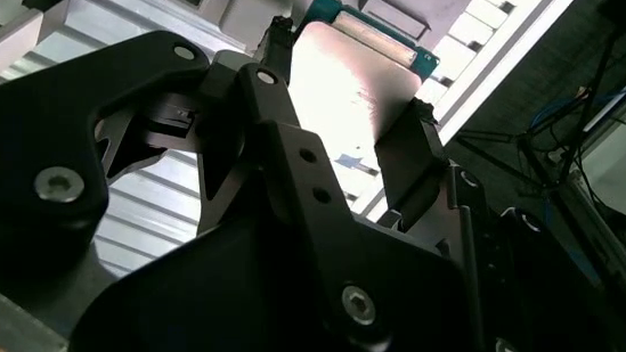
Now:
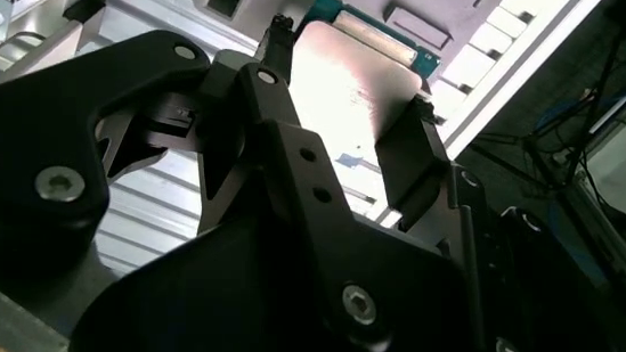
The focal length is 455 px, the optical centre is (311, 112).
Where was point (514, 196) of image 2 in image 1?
[510, 196]
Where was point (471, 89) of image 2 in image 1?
[452, 82]
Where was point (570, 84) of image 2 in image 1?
[565, 82]
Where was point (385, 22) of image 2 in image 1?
[365, 13]
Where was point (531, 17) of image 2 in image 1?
[513, 7]
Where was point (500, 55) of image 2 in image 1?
[480, 46]
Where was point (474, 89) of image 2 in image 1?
[455, 82]
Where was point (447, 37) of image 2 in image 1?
[424, 27]
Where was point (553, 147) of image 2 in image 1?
[548, 146]
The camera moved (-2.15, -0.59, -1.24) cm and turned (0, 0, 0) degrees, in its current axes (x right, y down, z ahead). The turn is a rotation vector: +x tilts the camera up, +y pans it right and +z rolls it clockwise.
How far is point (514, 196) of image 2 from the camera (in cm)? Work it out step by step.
Same point in image 1: (510, 196)
Lens distortion: small
With the camera's turn undone = (510, 196) rotated by (0, 0, 0) degrees = (510, 196)
Disparity in x = 510 - 514 = -4 px, too small to triangulate
Estimated depth ≈ 155.9 cm
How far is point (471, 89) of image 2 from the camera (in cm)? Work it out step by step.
Same point in image 1: (452, 82)
Lens distortion: small
With the camera's turn undone = (452, 82) rotated by (0, 0, 0) degrees = (452, 82)
Disparity in x = 452 - 471 = -19 px
Pixels from centre = 452 - 311 = 141 px
Depth = (focal length · move right - pixels from centre · move ahead) / disparity = (455 · (-2.15) - 141 · (-1.24)) / (-19) = (-978.25 - (-174.84)) / (-19) = -803.41 / (-19) = 42.3 cm
